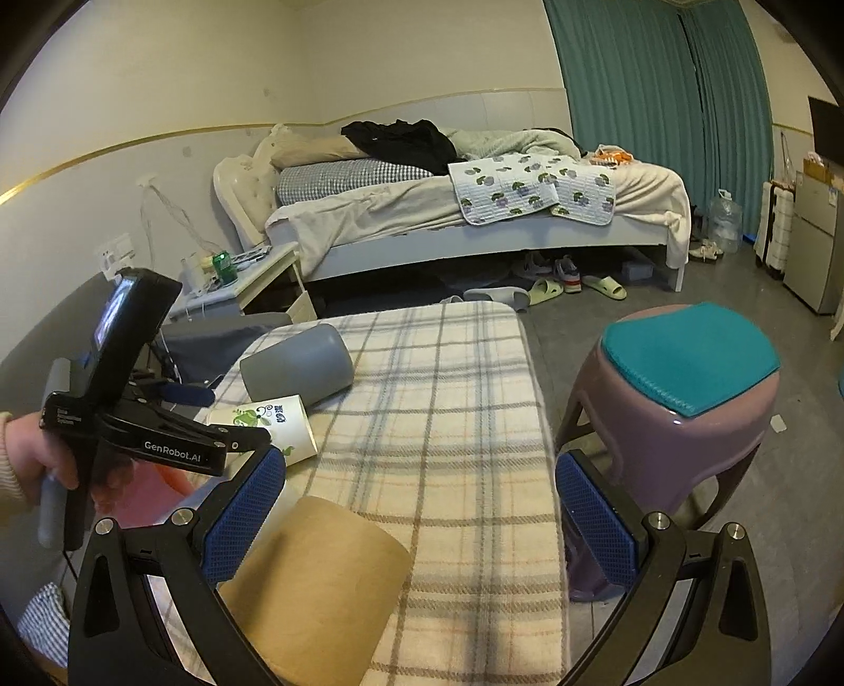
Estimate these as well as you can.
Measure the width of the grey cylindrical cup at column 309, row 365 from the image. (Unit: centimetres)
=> 6.6 centimeters.
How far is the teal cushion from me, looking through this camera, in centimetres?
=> 30.4 centimeters.
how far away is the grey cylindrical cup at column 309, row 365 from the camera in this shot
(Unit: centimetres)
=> 28.5 centimeters.
